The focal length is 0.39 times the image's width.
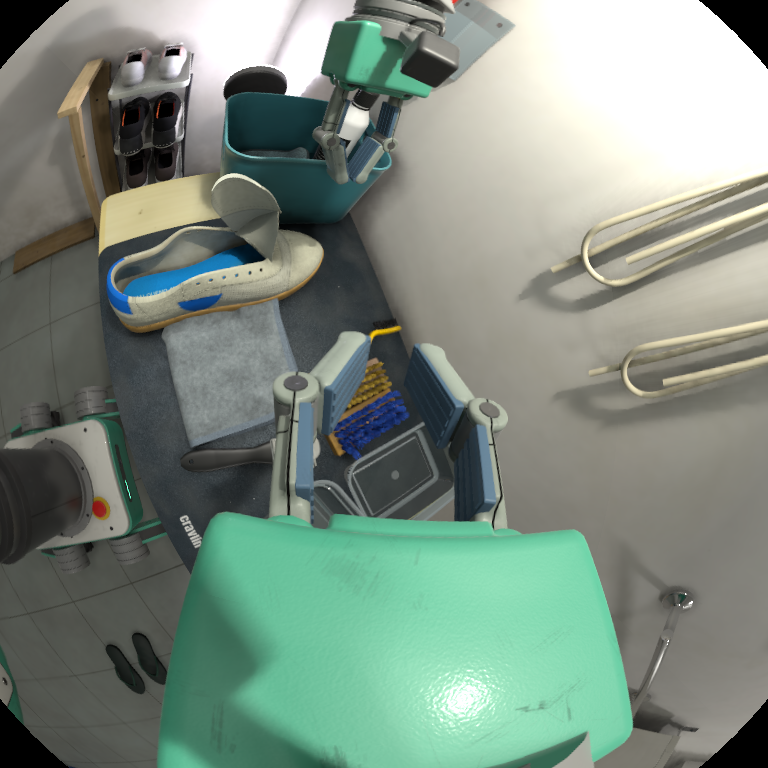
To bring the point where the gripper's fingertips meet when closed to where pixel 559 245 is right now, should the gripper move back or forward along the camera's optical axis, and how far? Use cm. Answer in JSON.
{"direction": "forward", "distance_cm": 10.1}

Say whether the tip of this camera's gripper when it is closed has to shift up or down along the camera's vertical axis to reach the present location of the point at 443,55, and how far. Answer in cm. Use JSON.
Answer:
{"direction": "up", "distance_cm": 15.5}

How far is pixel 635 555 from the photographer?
22.6 centimetres

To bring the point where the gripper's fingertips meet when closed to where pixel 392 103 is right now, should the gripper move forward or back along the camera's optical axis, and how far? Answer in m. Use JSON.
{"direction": "forward", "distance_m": 0.037}

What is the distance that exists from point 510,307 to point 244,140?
17.88 inches

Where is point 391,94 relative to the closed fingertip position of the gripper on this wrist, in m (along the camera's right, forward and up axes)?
(0.003, 0.017, 0.204)

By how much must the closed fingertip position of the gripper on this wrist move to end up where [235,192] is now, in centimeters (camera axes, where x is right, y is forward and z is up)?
(-13.5, 8.0, 16.6)

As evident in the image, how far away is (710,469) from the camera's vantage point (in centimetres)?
14.9

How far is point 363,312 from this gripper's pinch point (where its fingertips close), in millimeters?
317

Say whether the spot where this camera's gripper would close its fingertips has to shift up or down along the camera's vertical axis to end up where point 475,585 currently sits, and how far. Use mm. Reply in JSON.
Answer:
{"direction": "down", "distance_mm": 36}

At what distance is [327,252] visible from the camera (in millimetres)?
413

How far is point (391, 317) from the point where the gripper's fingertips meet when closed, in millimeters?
337

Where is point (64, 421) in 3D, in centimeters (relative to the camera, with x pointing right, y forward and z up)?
(-102.9, 56.1, -12.1)

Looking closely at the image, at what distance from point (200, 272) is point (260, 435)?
0.212 meters

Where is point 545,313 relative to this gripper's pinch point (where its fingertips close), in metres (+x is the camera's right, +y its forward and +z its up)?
(0.162, 0.140, 0.066)

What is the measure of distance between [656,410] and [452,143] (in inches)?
14.09

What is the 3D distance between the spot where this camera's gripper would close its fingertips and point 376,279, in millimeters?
359

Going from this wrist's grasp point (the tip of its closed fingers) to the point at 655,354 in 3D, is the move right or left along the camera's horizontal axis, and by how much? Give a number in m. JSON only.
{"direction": "right", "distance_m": 0.219}

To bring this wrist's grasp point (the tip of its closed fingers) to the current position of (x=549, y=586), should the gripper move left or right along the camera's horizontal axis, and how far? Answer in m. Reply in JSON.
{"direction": "right", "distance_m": 0.026}

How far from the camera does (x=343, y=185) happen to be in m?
0.327
